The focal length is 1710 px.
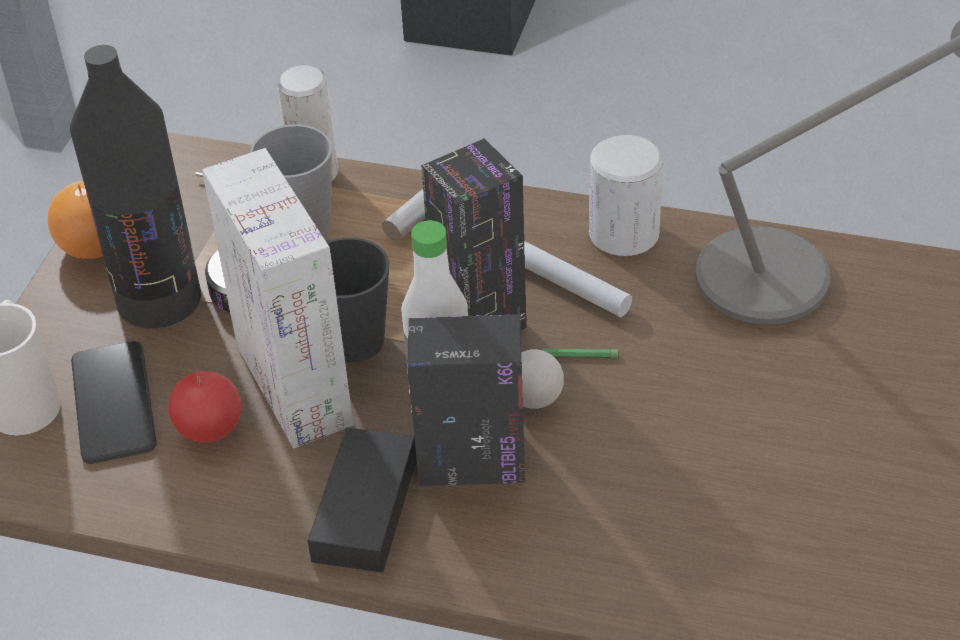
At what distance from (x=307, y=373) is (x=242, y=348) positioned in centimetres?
15.2

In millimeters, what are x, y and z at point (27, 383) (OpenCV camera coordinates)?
(-426, 60, 1607)

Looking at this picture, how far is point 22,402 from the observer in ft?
5.310

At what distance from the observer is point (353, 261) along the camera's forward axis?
1690 millimetres

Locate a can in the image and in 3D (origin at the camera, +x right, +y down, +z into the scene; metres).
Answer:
[625,195], at (0.147, -0.126, 1.727)

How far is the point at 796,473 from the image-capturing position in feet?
5.182

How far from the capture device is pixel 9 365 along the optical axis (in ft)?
5.190

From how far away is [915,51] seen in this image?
3392 millimetres

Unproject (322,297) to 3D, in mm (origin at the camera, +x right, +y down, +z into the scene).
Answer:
(-139, -20, 1510)

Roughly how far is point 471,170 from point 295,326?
223 mm

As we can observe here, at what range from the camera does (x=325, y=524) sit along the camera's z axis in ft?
4.975

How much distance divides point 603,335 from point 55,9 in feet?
7.381

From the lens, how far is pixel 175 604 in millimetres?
2519

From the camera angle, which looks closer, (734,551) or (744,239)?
(734,551)

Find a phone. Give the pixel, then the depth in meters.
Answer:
[112,402], 1.662 meters

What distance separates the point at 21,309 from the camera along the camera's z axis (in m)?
1.614

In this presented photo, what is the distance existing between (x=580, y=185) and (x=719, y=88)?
15.55 inches

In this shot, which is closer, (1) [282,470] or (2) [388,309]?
(1) [282,470]

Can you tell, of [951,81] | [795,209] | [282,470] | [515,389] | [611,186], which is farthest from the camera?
[951,81]
